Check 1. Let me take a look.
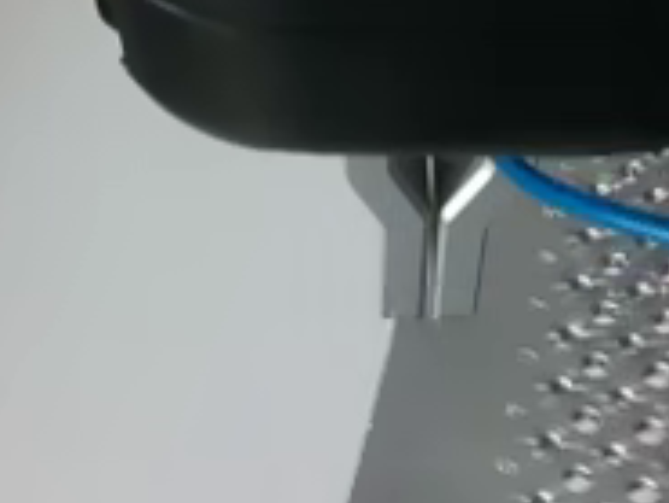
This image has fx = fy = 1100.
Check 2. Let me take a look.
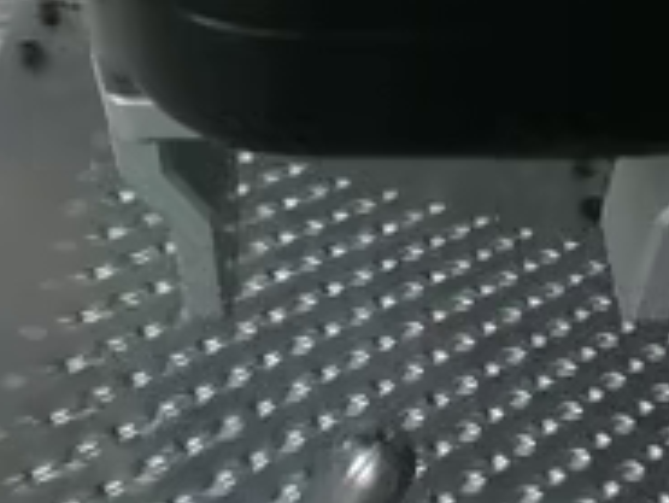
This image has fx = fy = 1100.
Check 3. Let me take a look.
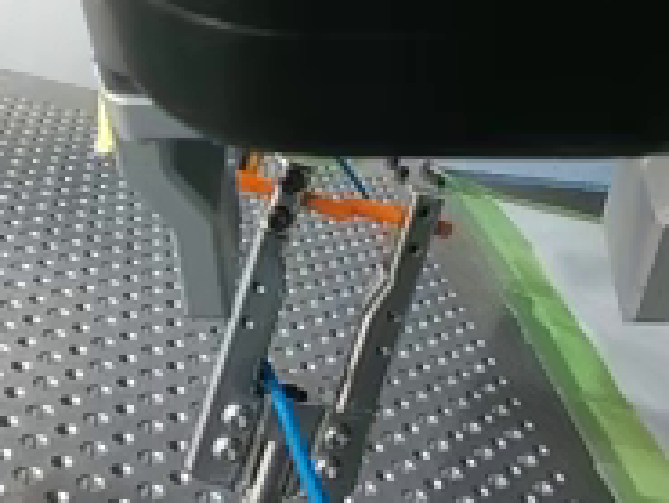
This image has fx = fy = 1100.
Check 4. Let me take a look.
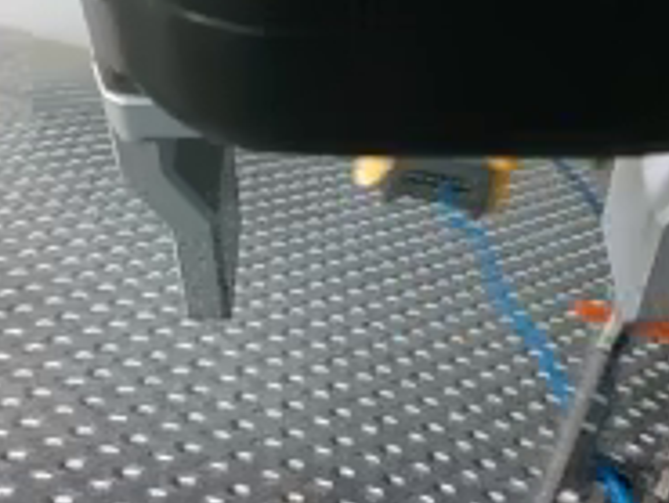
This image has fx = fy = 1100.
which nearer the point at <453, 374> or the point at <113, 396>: the point at <113, 396>
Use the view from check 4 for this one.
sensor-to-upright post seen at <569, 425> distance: 9.1 in
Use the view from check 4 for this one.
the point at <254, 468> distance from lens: 16.3 in
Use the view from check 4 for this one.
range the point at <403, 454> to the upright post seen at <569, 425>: 8.5 in
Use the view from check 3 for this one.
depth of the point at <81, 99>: 30.9 in
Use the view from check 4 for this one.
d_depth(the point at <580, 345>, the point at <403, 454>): 4.7 in
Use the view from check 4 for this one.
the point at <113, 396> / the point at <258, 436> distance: 2.4 in
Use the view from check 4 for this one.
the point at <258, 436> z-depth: 17.0 in
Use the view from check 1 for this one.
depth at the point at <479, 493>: 14.1 in
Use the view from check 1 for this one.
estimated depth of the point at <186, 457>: 15.5 in
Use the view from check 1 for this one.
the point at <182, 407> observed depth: 15.9 in
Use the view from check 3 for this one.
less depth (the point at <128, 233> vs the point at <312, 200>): the point at <312, 200>
